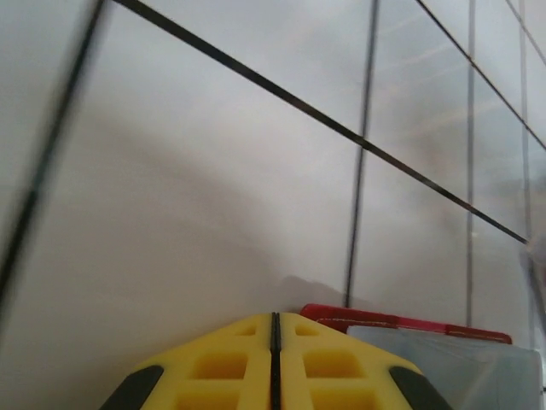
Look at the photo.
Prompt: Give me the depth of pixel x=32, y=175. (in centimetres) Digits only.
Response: 7

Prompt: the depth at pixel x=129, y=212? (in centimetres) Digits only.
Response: 8

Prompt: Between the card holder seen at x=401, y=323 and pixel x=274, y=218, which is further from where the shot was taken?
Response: card holder seen at x=401, y=323

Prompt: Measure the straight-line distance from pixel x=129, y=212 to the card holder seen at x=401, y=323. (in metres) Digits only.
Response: 0.11

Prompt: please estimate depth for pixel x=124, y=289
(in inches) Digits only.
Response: 3

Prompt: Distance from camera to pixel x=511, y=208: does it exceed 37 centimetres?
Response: no

